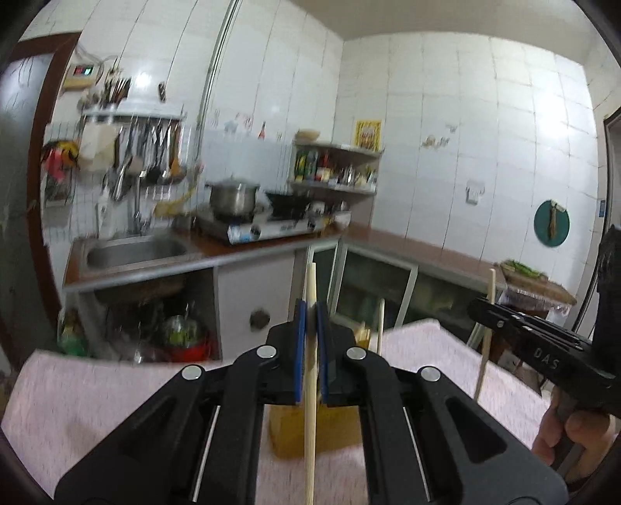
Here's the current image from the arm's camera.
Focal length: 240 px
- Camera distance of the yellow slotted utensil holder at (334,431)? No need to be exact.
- Approx. 0.2 meters.
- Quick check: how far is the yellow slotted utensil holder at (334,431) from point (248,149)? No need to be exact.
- Approx. 1.6 meters.
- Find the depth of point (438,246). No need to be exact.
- Approx. 1.7 meters.
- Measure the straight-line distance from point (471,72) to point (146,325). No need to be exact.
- Approx. 2.8 meters.
